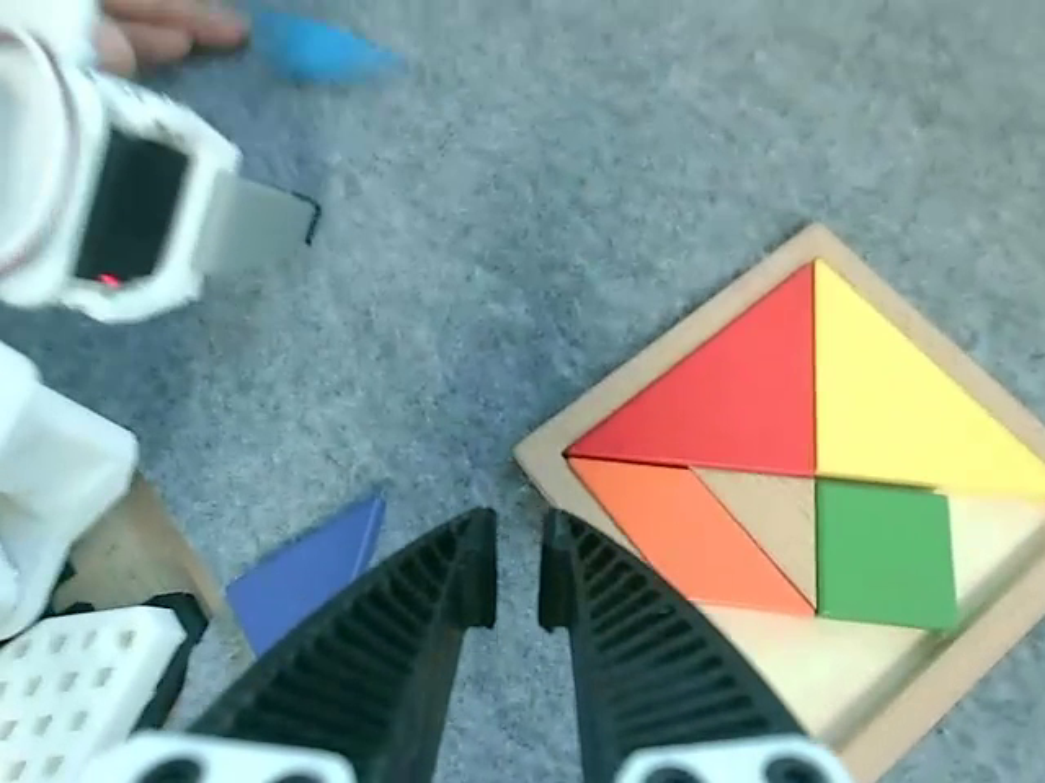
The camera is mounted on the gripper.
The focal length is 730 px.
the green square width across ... 3.5 centimeters
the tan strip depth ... 21.3 centimeters
